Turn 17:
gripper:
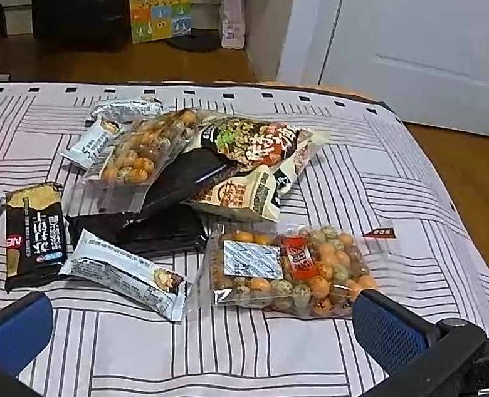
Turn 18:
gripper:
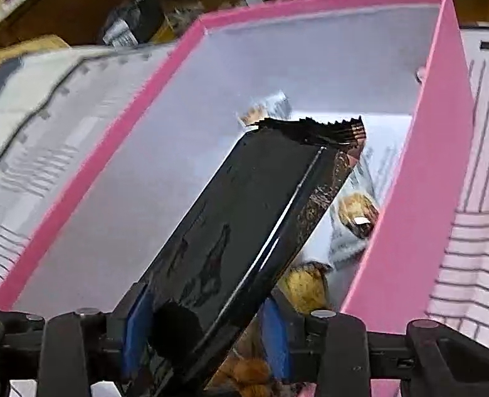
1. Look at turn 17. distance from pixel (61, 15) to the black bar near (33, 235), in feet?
~4.7 ft
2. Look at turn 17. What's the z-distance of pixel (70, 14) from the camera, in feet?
~5.1 ft
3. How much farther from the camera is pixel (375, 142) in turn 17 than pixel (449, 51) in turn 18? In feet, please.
1.3 ft
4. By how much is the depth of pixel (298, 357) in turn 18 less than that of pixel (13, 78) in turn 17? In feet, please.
4.4 ft
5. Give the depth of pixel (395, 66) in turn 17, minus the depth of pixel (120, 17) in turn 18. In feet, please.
1.1 ft
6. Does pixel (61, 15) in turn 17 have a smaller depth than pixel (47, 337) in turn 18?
no
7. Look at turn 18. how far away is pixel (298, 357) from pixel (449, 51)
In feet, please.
~0.7 ft
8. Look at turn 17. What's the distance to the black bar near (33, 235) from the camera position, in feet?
~1.3 ft
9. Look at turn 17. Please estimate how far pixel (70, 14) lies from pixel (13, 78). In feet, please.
~1.1 ft
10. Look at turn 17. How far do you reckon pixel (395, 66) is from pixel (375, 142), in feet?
~3.3 ft
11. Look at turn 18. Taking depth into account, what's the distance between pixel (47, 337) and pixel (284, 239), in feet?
~0.2 ft
